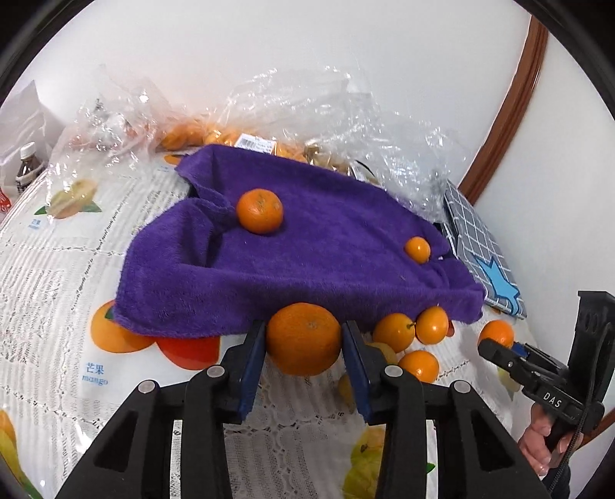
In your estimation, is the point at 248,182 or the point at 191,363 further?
the point at 248,182

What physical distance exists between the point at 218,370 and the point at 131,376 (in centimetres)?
6.6

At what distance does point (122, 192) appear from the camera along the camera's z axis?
0.18 m

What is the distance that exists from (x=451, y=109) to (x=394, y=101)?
0.19 m

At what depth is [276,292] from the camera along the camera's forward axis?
0.432 ft

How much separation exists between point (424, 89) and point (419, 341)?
544mm

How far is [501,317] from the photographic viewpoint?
296mm

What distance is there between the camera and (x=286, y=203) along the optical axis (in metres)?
0.26

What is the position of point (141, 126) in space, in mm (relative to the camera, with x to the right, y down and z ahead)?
(-191, -165, 193)

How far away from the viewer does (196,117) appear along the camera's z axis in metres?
0.30

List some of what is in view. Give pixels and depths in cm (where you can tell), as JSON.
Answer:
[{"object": "purple towel", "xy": [307, 264], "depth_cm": 20.1}, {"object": "small orange fruit", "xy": [417, 250], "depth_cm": 26.6}, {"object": "bottle", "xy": [26, 169]}, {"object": "mandarin", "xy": [259, 211], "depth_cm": 18.6}]

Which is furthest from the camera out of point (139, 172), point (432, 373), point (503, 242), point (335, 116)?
point (503, 242)

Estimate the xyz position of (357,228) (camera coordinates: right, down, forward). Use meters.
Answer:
(0.066, -0.045, 0.281)

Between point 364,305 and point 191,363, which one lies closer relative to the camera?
point 191,363

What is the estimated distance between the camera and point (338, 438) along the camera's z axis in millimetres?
109

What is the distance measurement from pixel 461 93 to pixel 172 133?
0.66 meters

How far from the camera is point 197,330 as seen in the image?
0.12 m

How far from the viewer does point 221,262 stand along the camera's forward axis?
16.5 cm
